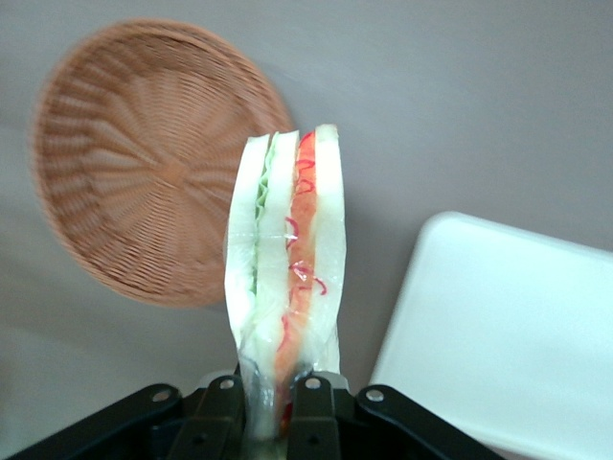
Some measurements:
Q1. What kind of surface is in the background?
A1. A plain grey surface

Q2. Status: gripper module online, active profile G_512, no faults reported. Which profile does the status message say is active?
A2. G_512

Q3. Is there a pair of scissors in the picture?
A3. No, there are no scissors in view.

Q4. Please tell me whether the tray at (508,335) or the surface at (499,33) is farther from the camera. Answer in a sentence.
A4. I think the tray at (508,335).

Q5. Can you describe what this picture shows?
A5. A black gripper holds a wrapped sandwich above a grey surface, with a round woven basket on the left and a white tray-like object on the right.

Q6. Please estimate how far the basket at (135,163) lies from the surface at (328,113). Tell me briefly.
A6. About 227 mm.

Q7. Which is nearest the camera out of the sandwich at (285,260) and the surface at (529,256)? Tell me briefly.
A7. Should be the sandwich at (285,260).

